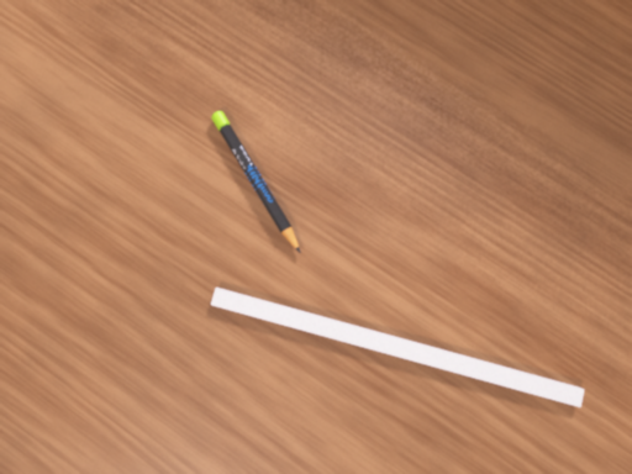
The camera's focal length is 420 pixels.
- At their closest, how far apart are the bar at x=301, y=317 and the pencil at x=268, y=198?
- 4.3 cm
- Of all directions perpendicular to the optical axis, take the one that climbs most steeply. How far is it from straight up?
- 84 deg
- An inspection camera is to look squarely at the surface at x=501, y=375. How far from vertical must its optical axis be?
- 1 deg
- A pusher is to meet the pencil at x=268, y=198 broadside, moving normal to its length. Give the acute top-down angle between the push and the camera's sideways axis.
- 29 deg
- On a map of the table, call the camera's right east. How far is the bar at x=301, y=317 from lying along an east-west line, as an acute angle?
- 15 deg
